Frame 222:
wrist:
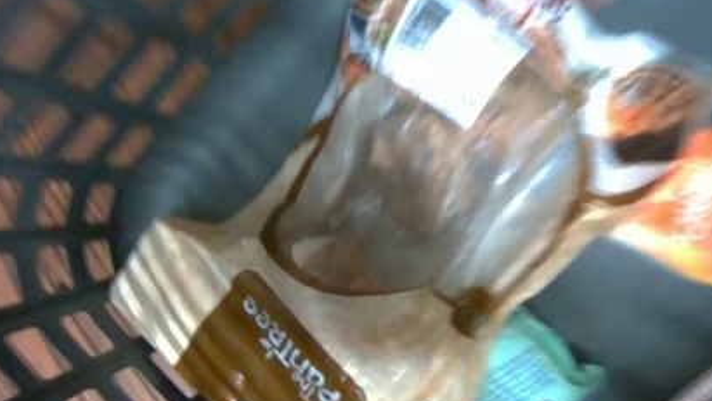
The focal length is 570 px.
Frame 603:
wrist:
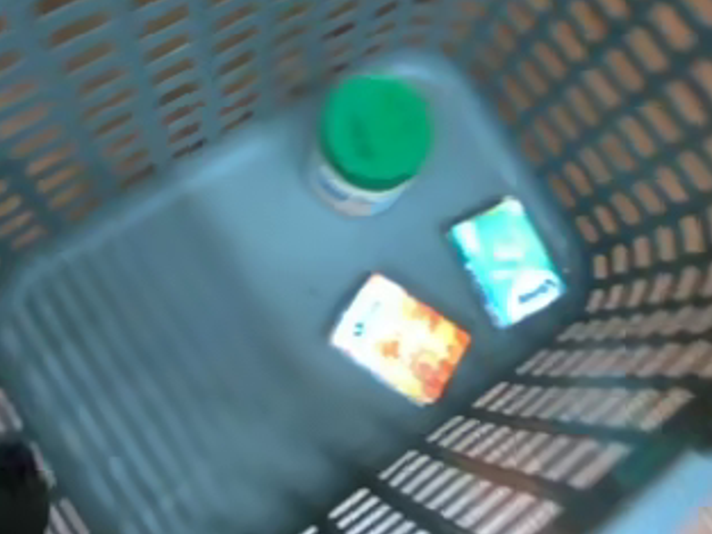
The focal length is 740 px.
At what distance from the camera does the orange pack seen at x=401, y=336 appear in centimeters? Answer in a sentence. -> The distance from the camera to the orange pack seen at x=401, y=336 is 46.0 centimeters.
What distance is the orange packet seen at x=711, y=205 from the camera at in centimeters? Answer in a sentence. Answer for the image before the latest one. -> The orange packet seen at x=711, y=205 is at a depth of 21.3 centimeters.
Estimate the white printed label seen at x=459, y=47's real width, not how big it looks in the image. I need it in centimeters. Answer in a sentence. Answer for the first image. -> The white printed label seen at x=459, y=47 measures 4.4 centimeters across.
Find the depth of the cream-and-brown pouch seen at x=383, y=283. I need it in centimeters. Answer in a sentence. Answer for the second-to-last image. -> The cream-and-brown pouch seen at x=383, y=283 is at a depth of 22.1 centimeters.
